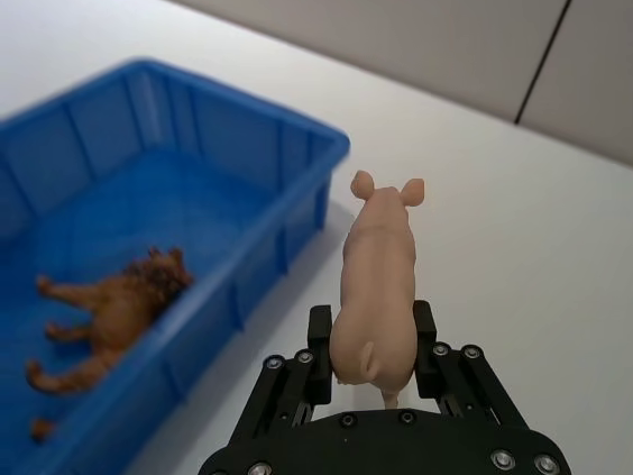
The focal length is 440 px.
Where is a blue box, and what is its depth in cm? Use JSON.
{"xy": [286, 133], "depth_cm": 29.8}
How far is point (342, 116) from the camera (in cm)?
43.0
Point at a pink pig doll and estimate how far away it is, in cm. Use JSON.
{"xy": [378, 262], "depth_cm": 16.3}
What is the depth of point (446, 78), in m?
0.476
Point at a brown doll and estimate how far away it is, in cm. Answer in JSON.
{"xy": [113, 323], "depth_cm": 21.5}
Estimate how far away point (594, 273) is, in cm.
32.0
